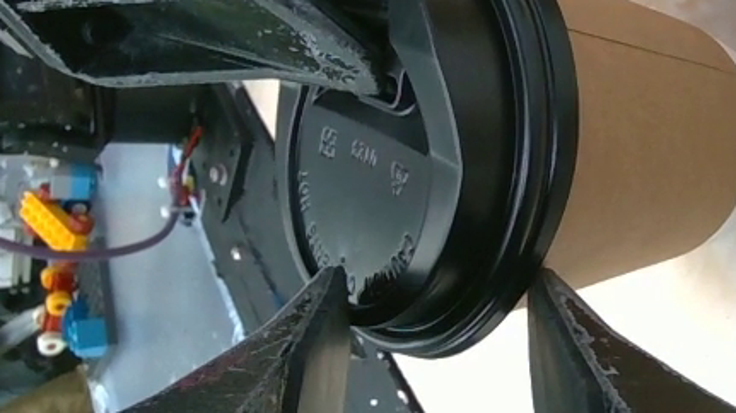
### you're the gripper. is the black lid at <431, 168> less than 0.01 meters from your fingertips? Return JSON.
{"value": false}

